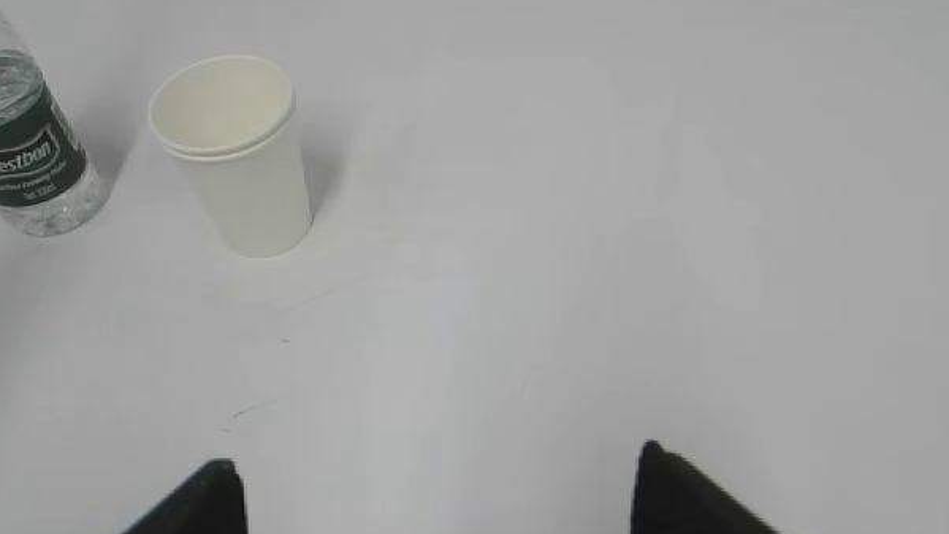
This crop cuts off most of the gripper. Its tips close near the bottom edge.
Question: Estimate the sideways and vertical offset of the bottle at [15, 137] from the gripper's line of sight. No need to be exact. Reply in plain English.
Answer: For a straight-on approach to the bottle at [15, 137], shift the end effector 213 millimetres left and 3 millimetres up.

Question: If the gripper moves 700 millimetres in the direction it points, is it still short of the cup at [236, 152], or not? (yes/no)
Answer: No

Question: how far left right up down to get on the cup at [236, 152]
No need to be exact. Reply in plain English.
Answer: The alignment correction needed for the cup at [236, 152] in the gripper frame is 89 millimetres left and 4 millimetres up.

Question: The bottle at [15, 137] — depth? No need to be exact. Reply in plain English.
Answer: Looking through the camera, the bottle at [15, 137] is about 405 millimetres away.

